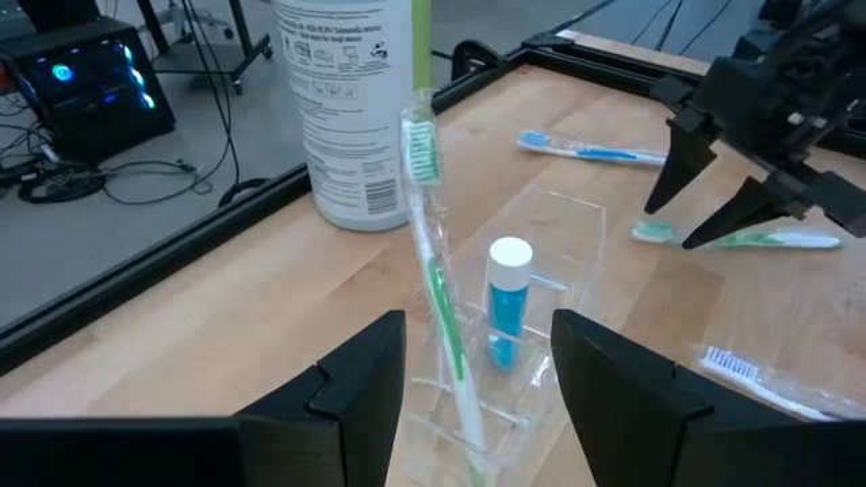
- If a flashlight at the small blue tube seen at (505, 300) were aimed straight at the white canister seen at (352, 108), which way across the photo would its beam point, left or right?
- Left.
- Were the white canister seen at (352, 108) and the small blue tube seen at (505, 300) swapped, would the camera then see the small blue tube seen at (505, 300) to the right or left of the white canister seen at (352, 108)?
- Left.
